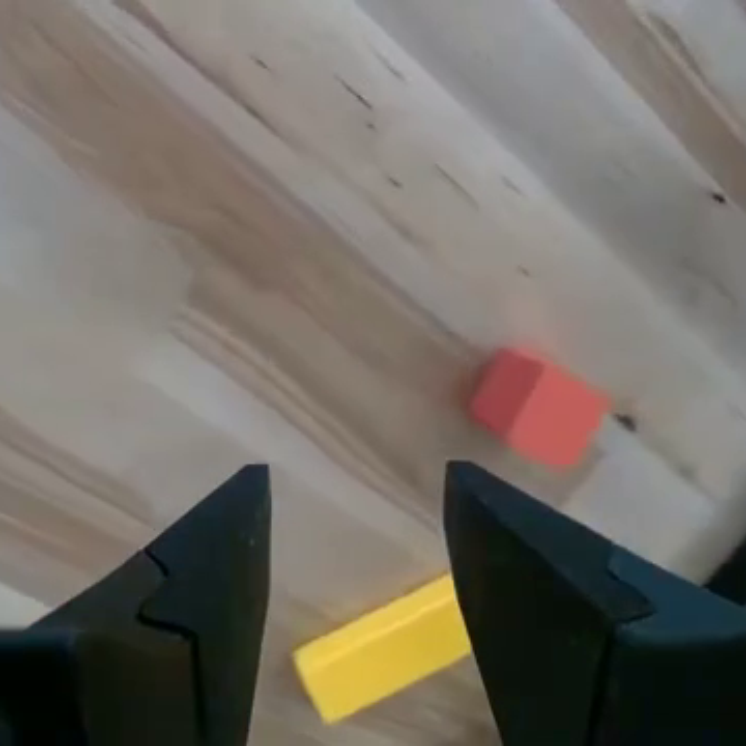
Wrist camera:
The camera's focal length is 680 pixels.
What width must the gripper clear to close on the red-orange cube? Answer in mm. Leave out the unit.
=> 41
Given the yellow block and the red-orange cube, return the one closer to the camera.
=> red-orange cube
